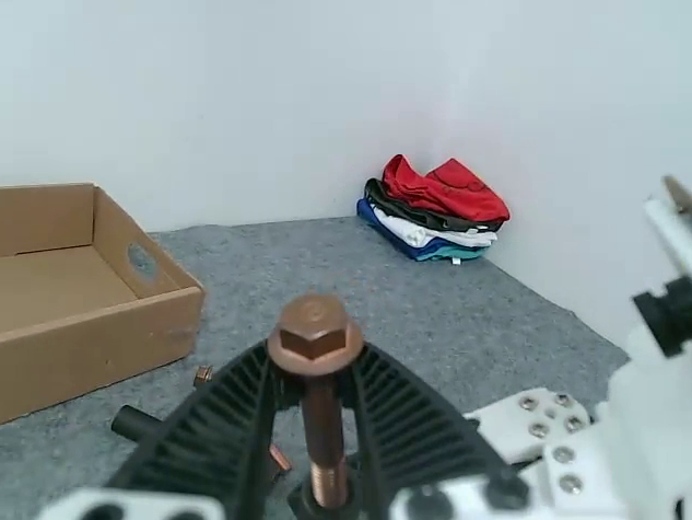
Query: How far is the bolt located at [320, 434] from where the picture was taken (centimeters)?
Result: 13.2
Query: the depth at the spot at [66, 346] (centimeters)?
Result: 30.3
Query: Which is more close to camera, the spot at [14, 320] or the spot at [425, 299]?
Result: spot at [14, 320]
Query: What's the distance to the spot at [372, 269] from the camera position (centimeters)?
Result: 63.3
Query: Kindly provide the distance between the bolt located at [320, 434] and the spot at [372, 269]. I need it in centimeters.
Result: 50.3
